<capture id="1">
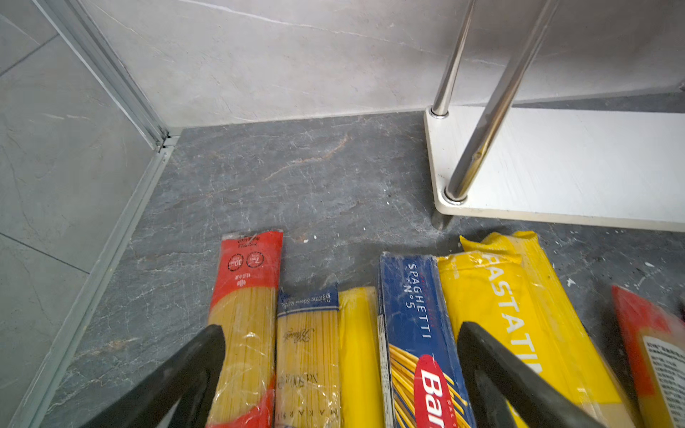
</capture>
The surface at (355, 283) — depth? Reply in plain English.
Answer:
Measured from the camera, the surface at (355, 283) is 31.0 centimetres away.
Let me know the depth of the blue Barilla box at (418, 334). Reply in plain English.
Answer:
The blue Barilla box at (418, 334) appears at a camera distance of 21.8 centimetres.
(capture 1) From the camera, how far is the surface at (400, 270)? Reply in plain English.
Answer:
The surface at (400, 270) is at a depth of 25.6 centimetres.
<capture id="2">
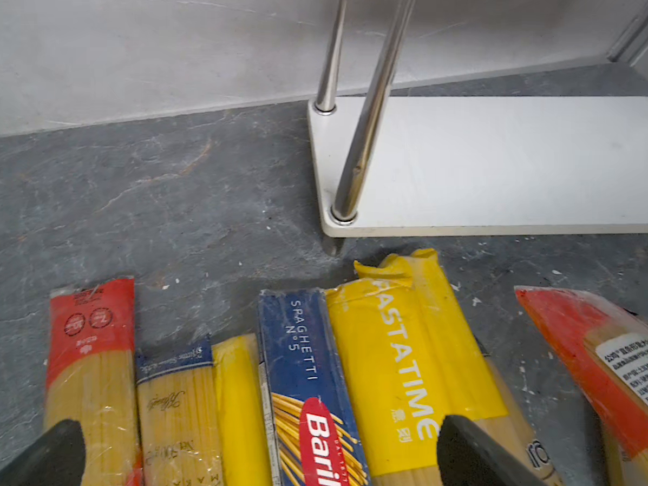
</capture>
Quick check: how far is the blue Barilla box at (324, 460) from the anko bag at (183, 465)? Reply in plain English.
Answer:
As the crow flies, the blue Barilla box at (324, 460) to the anko bag at (183, 465) is 11.0 centimetres.
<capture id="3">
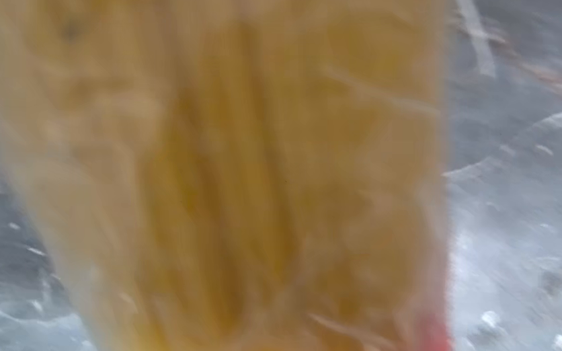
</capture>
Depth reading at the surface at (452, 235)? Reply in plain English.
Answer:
The surface at (452, 235) is at a depth of 11.1 centimetres.
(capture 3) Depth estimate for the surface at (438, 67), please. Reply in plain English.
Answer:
The surface at (438, 67) appears at a camera distance of 9.4 centimetres.
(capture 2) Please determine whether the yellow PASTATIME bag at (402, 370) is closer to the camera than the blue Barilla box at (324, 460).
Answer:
Nope
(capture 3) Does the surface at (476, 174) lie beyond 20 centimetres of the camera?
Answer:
Nope
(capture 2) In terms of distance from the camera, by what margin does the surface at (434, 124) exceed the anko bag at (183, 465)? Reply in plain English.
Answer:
Along the optical axis, the surface at (434, 124) is offset behind the anko bag at (183, 465) by 20.8 centimetres.
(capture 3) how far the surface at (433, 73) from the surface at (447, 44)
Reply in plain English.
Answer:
The surface at (433, 73) and the surface at (447, 44) sit about 0.6 centimetres from each other.
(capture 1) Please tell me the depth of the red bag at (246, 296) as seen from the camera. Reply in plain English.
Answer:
The range from the camera to the red bag at (246, 296) is 27.1 centimetres.
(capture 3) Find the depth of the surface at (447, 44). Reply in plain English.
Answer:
The surface at (447, 44) lies at roughly 9.3 centimetres from the camera.
